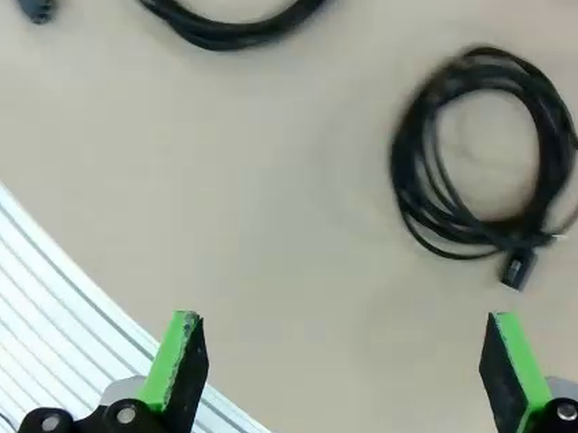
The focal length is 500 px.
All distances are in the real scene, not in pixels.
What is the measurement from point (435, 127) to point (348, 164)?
6.6 centimetres

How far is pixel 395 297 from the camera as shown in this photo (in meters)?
0.353

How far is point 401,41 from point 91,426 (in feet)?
1.007

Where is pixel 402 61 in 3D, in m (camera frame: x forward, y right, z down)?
(0.326, 0.078, -0.107)

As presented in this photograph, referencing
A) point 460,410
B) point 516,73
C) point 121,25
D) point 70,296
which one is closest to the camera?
point 516,73

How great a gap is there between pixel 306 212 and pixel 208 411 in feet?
1.036

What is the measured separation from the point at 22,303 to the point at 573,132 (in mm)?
594

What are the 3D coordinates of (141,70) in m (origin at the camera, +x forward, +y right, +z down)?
(0.341, -0.109, -0.104)

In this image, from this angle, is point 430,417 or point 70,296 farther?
point 70,296

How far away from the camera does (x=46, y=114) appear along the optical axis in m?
0.352

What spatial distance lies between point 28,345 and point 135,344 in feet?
0.501

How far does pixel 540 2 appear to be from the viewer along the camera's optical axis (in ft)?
1.018

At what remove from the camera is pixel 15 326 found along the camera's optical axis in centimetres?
54.4

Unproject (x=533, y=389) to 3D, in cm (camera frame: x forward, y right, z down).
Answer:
(9.7, 5.3, 3.9)

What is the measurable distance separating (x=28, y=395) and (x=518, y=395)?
2.078ft

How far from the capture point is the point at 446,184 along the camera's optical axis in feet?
1.051

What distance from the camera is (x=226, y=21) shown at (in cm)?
33.1

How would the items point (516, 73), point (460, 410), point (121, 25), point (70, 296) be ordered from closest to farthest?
point (516, 73)
point (121, 25)
point (460, 410)
point (70, 296)

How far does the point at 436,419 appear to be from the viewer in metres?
0.366

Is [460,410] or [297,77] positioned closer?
[297,77]

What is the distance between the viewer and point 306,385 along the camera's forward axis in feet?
1.208

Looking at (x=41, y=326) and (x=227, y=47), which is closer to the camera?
(x=227, y=47)

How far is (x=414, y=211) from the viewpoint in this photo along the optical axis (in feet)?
1.095
